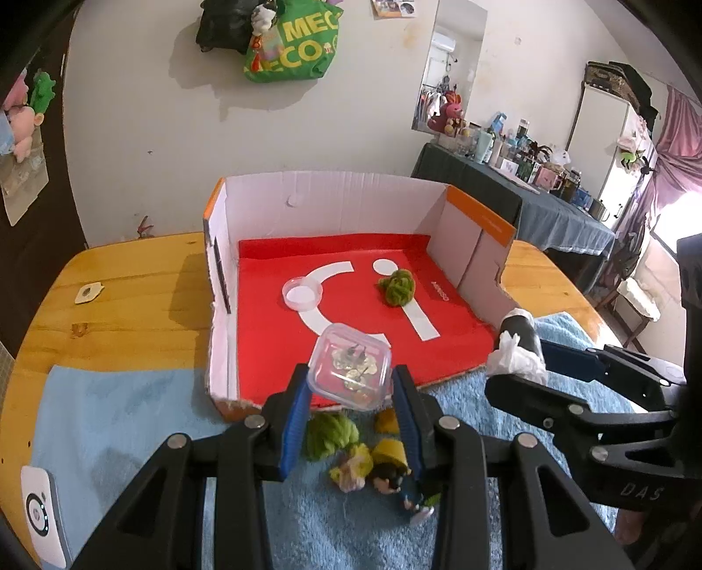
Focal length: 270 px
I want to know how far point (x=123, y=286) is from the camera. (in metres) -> 0.255 metres
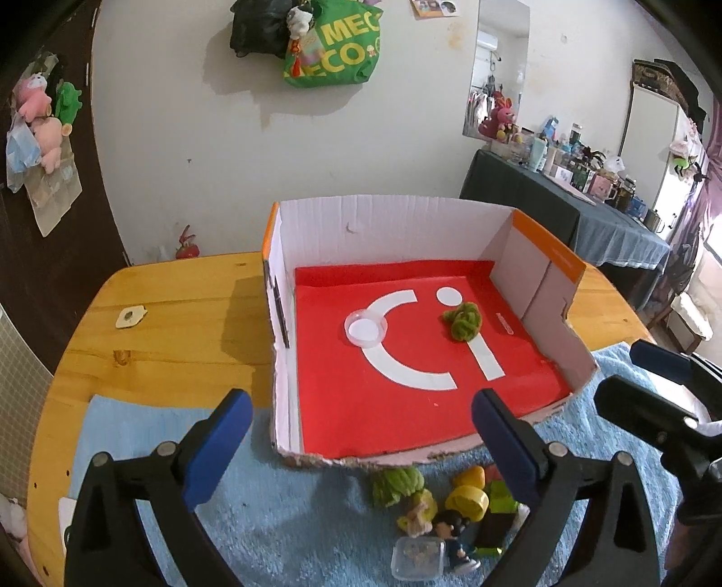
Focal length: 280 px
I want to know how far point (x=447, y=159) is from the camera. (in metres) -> 1.106 metres
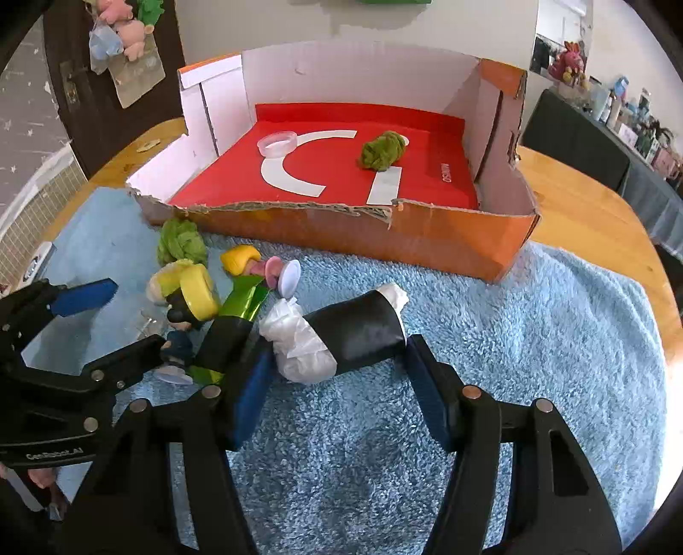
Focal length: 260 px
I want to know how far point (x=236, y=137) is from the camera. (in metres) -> 0.272 metres
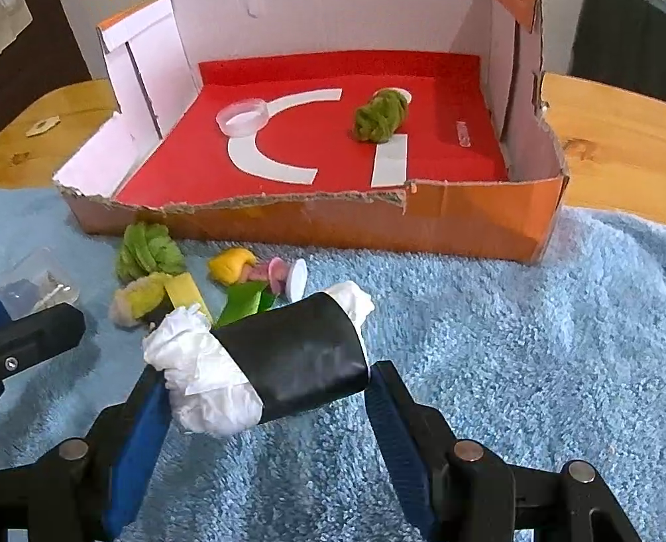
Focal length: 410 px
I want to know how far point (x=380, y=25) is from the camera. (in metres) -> 0.295 metres
